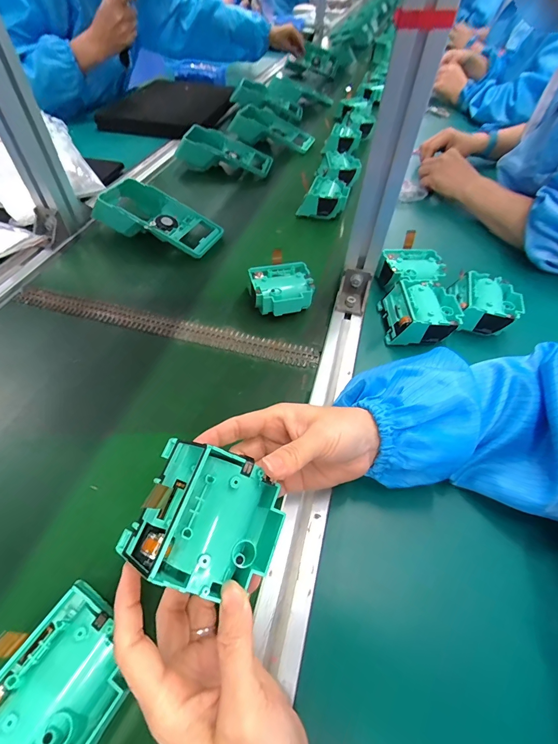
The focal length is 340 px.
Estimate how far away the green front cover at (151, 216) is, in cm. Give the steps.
Edges: (100, 193), (211, 248)
True span ≈ 18.9 cm
Span in pixels = sqrt((211 - 100)^2 + (248 - 193)^2) = 124 px
Distance = focal length * true span / span in pixels = 340 * 18.9 / 124 = 51.8 cm
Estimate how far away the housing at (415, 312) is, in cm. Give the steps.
Edges: (380, 312), (463, 312)
True span ≈ 9.9 cm
Span in pixels = 463 - 380 = 83 px
Distance = focal length * true span / span in pixels = 340 * 9.9 / 83 = 40.6 cm
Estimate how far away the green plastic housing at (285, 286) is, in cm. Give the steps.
Edges: (250, 289), (314, 289)
True span ≈ 8.1 cm
Span in pixels = 314 - 250 = 64 px
Distance = focal length * true span / span in pixels = 340 * 8.1 / 64 = 43.0 cm
